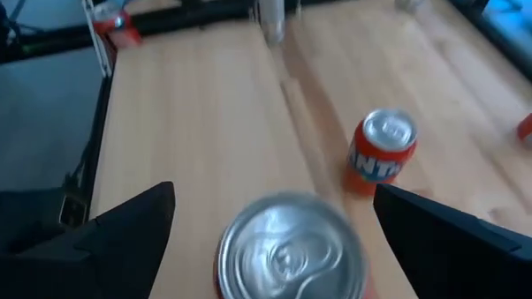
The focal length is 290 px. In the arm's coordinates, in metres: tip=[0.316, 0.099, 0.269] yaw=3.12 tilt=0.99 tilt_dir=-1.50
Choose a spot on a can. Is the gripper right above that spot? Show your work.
Can: pixel (289, 249)
Spot straight below the gripper: (283, 205)
Error right in the picture ≈ 0.001 m
Error up in the picture ≈ -0.018 m
Picture right, in the arm's axes = (cos(yaw), sin(yaw)) = (cos(3.12), sin(3.12)) = (-1.000, 0.022)
Picture up, in the arm's axes = (-sin(yaw), cos(yaw)) = (-0.022, -1.000)
Move = error right × picture right + error up × picture up = 0.001 × (-1.000, 0.022) + (-0.018) × (-0.022, -1.000) = (-0.001, 0.018) m
New position = tip + move = (0.316, 0.099) + (-0.001, 0.018) = (0.315, 0.117) m
Distance to move = √((-0.001)² + 0.018²) = 0.018 m
Lined up (within 0.02 m)? 0.018 < 0.02, so yes
